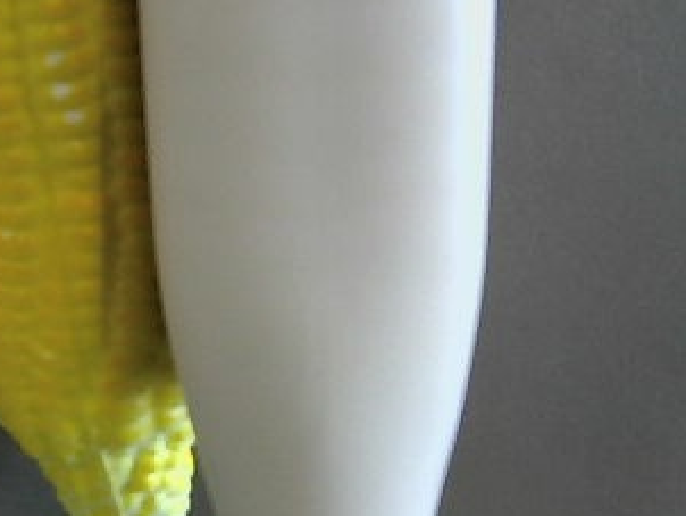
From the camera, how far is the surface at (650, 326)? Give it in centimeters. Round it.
Around 21 cm
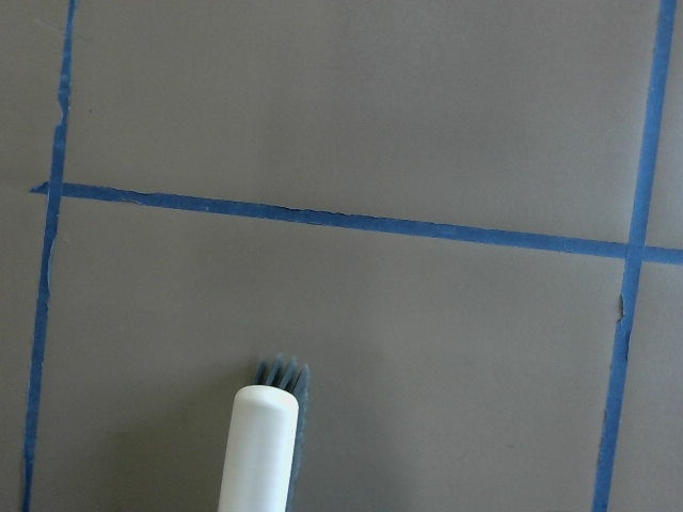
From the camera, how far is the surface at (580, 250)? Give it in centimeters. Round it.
Around 32 cm
